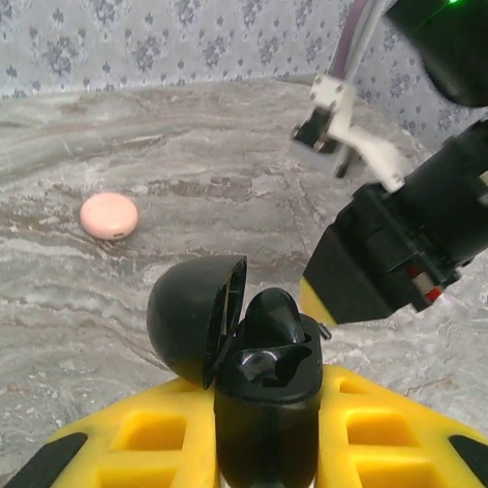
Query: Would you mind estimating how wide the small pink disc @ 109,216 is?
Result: 0.049 m.
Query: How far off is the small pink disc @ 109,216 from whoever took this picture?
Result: 0.353 m.
